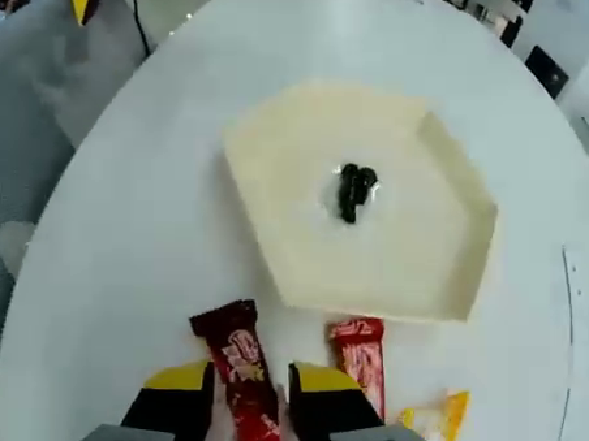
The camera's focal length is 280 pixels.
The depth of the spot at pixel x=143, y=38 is 27.7 centimetres.
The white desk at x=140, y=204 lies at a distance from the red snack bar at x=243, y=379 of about 13.8 centimetres.
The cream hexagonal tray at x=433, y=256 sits 18.5 centimetres from the camera.
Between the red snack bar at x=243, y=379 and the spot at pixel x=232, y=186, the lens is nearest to the red snack bar at x=243, y=379.
